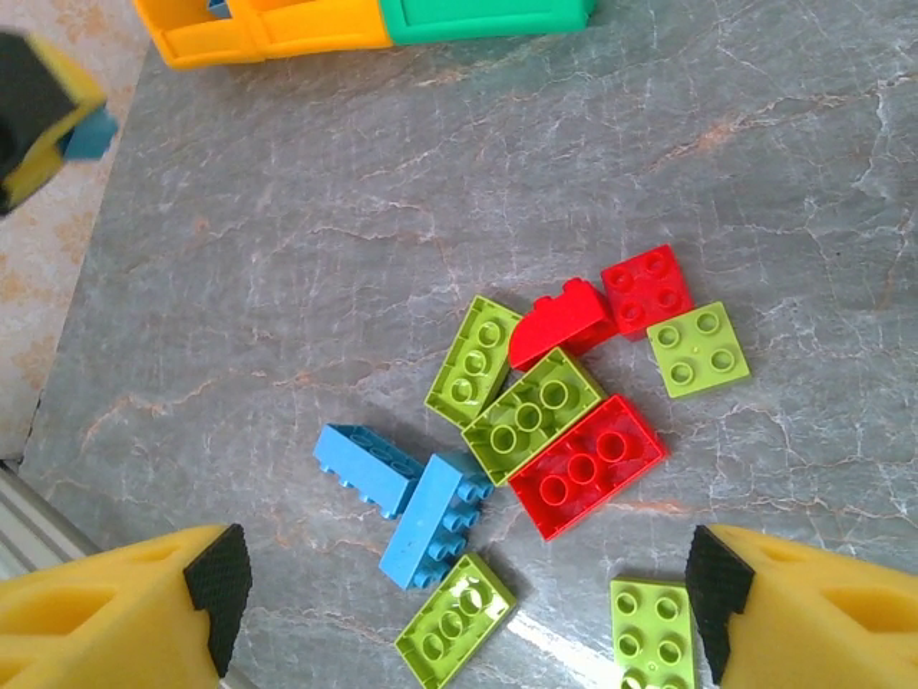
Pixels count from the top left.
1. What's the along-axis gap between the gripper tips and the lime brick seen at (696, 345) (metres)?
about 0.134 m
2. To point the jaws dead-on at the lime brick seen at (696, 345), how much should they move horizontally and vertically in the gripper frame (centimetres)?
right by 9.3 cm / down by 2.9 cm
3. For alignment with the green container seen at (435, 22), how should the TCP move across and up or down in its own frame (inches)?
left by 0.7 in / up by 3.8 in
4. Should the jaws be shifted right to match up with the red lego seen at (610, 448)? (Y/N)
Y
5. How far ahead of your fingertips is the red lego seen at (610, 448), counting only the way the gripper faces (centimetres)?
about 12.6 cm
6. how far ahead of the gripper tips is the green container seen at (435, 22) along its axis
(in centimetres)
about 28.3 cm
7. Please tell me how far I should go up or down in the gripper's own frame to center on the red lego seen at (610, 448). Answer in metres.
down by 0.073 m
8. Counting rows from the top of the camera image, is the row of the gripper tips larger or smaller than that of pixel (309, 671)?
smaller
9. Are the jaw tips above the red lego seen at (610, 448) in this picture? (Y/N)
N
